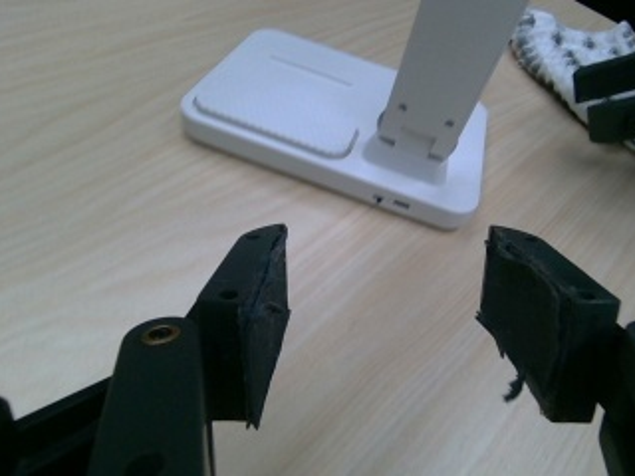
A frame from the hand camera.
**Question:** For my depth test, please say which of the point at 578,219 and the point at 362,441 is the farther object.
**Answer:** The point at 578,219

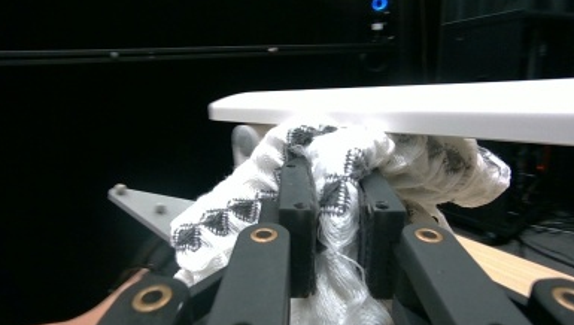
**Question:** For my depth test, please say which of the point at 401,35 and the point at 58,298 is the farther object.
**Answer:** The point at 401,35

